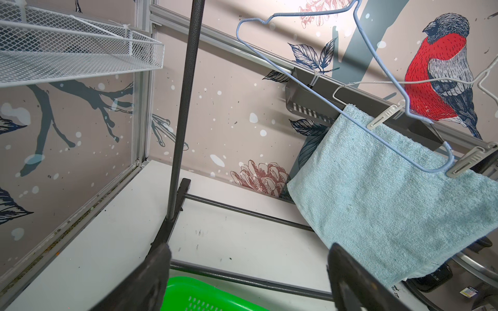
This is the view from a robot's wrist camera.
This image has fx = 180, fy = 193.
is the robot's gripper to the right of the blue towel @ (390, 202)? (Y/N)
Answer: N
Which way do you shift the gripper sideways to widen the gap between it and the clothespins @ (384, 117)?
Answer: left
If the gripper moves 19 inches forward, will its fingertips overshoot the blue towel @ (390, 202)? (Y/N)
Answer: Y
